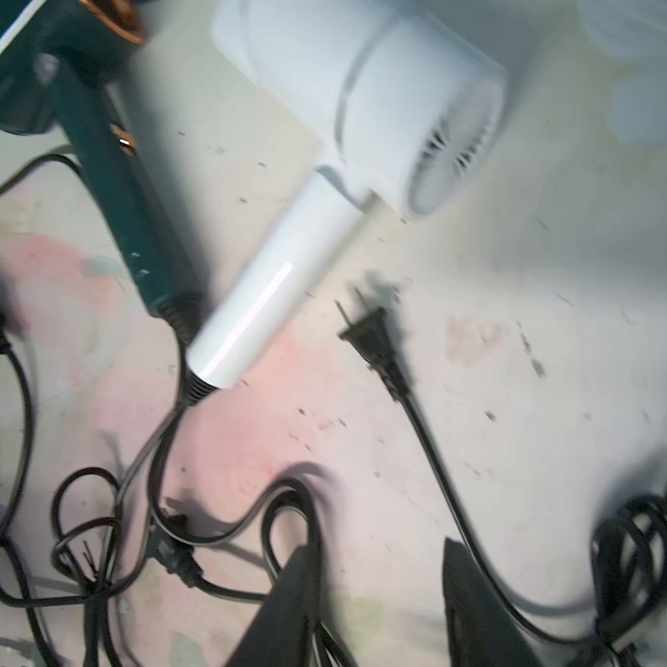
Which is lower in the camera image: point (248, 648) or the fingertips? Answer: point (248, 648)
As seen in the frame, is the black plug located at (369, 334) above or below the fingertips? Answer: above
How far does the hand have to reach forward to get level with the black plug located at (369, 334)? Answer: 4.6in
